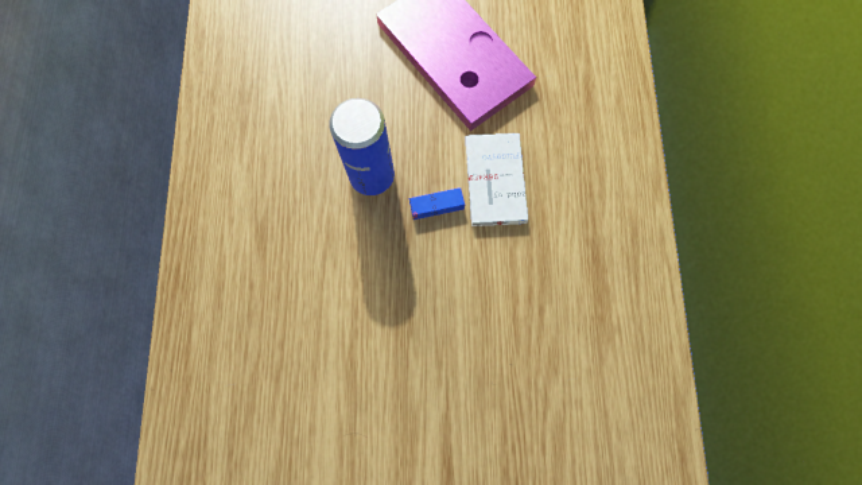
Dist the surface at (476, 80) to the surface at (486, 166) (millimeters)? 116
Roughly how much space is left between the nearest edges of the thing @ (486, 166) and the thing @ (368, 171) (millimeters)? 84
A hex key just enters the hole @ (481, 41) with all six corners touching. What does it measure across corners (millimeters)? 29
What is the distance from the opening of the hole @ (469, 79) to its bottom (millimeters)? 18
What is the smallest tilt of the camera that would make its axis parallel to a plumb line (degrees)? 16
